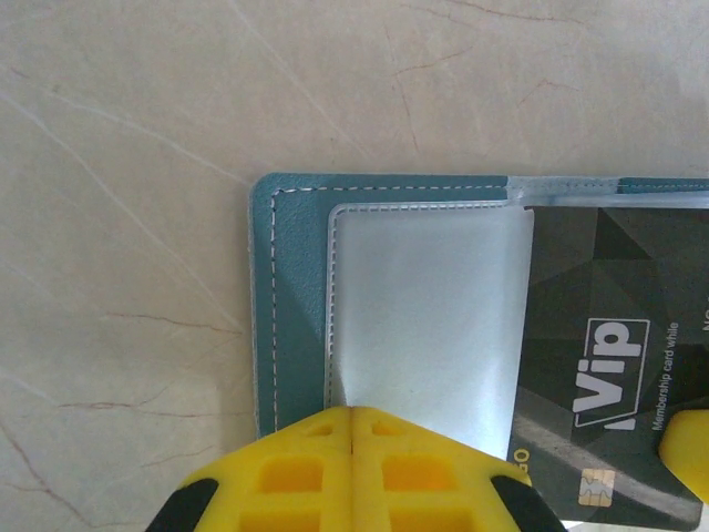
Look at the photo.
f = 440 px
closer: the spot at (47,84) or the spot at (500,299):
The spot at (47,84)
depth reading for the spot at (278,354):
85 mm
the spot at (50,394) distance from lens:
74 mm
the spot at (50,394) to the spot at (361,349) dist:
57 mm
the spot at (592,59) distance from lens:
113 mm
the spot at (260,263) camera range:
82 mm
